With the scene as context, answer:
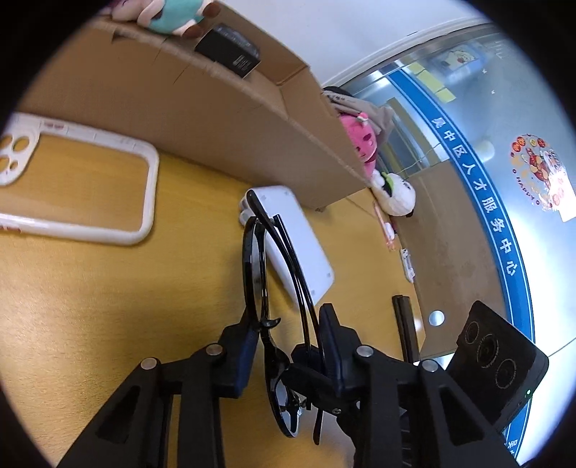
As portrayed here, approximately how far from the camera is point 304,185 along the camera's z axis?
0.689 ft

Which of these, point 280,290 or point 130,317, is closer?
point 130,317

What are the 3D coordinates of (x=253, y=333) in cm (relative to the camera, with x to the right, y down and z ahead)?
(-1.5, 3.6, 9.0)

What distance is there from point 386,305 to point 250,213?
1.045ft

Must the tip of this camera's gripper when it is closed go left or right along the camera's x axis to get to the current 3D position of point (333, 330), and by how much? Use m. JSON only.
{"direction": "right", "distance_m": 0.020}

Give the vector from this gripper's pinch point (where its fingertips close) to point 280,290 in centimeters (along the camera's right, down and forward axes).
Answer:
(-0.7, -0.1, 4.7)

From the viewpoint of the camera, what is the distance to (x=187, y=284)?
121mm

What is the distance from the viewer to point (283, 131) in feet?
0.434

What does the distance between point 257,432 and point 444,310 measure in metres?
0.756

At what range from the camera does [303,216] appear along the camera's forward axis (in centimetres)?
20.5

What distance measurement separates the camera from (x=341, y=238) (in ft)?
1.039

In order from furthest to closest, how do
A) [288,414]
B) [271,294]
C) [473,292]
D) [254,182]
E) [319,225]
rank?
[473,292] > [319,225] > [254,182] > [271,294] > [288,414]

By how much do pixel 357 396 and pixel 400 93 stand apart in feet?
3.710

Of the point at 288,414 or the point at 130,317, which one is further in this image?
the point at 288,414

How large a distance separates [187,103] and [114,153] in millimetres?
60

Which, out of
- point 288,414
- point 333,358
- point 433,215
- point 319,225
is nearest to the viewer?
point 333,358

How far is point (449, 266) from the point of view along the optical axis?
2.006 feet

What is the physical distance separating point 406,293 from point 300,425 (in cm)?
50.8

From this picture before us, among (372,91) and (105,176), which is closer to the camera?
(105,176)

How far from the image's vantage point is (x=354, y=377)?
6.7 centimetres

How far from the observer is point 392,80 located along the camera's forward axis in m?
0.746

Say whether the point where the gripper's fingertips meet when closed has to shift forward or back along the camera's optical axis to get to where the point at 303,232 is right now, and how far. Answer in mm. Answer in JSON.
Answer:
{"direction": "forward", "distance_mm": 64}

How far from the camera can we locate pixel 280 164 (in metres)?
0.170

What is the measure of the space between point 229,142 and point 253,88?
0.774 feet

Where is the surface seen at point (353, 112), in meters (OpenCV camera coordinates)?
(0.197, -0.418, 0.560)

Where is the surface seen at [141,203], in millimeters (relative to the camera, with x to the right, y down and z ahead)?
(-90, -28, 111)

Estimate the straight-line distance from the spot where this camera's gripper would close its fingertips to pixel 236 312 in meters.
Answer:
0.037
